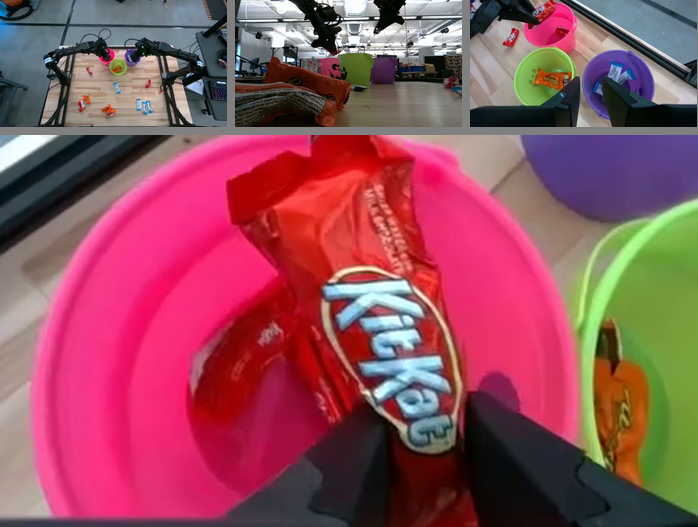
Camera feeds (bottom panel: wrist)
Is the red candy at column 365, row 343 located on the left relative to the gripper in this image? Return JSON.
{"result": true}
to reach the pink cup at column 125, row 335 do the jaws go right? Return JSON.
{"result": false}
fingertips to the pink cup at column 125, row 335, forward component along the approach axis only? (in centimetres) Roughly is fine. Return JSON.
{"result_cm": 5}
